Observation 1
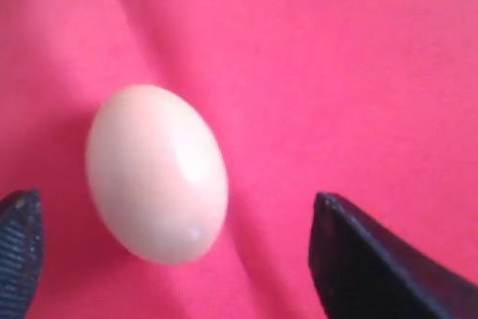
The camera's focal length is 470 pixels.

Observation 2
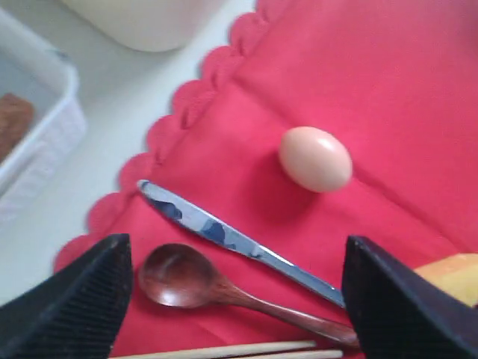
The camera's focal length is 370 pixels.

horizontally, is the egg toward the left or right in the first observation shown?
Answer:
Left.
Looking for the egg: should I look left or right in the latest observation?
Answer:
Right.
